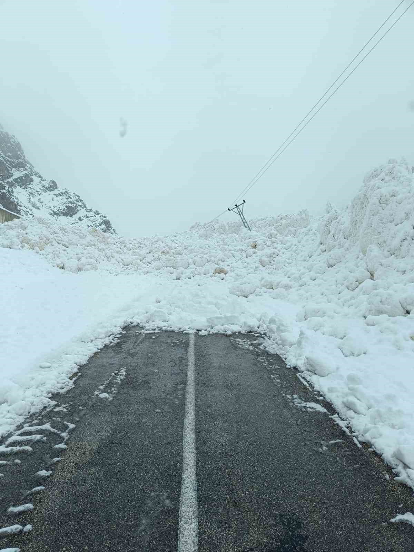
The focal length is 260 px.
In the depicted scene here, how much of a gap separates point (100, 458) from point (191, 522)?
141cm

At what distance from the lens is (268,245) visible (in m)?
22.7

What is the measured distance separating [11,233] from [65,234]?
7.71m

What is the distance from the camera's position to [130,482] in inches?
109

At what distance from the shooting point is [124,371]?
5.79 metres

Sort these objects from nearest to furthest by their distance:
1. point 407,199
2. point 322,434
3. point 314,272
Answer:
point 322,434 < point 407,199 < point 314,272

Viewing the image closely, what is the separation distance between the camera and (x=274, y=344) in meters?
7.57

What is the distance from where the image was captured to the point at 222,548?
209cm

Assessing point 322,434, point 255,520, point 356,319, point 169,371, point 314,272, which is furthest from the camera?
point 314,272

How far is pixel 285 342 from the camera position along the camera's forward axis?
23.9 ft

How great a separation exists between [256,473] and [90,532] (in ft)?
5.49

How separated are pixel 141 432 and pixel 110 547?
1.51 metres

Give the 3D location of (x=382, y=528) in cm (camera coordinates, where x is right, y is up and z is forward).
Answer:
(155, -222, 231)

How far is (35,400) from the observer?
447 centimetres

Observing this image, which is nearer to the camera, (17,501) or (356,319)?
(17,501)

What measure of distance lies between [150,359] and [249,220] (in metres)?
29.6

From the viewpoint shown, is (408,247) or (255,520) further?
(408,247)

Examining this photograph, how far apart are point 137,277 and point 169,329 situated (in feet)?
45.2

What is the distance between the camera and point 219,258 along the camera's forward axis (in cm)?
2391

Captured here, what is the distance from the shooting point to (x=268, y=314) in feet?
34.4

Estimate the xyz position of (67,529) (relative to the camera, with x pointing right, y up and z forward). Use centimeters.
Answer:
(-121, -220, 228)

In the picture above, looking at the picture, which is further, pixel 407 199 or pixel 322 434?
pixel 407 199

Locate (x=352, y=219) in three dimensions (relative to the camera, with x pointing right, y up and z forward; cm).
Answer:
(687, 267, 1245)
